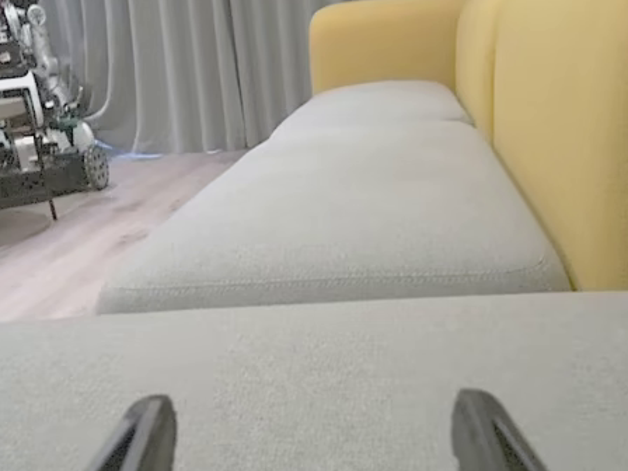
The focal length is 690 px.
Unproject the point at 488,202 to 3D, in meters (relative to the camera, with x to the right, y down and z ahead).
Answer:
(0.240, -0.042, 0.970)

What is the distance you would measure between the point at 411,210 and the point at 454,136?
1.924ft

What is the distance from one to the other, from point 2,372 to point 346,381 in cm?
26.1

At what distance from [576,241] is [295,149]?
28.10 inches

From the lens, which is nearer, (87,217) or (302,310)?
(302,310)

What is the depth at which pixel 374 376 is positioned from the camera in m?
0.431

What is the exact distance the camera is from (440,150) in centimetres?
127.6

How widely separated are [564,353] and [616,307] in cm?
9.7

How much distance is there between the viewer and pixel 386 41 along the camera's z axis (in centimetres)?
300.6

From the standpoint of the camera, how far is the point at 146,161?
3969 mm

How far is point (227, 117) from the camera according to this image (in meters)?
4.202

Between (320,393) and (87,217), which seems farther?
(87,217)

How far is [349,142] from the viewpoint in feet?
4.612

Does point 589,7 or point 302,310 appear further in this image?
point 589,7

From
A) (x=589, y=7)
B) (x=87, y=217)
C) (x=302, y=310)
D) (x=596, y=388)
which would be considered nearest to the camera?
(x=596, y=388)

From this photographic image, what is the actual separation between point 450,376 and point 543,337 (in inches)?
3.53

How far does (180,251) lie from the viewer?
0.879m

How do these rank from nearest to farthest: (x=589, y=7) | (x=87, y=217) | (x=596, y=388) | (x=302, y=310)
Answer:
(x=596, y=388), (x=302, y=310), (x=589, y=7), (x=87, y=217)

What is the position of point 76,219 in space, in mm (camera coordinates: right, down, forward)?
(-932, -57, 2755)

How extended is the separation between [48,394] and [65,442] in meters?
0.069

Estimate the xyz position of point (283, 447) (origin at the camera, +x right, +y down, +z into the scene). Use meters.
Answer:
(-0.016, 0.115, 0.366)

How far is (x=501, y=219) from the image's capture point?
0.898 m

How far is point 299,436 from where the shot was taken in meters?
0.375
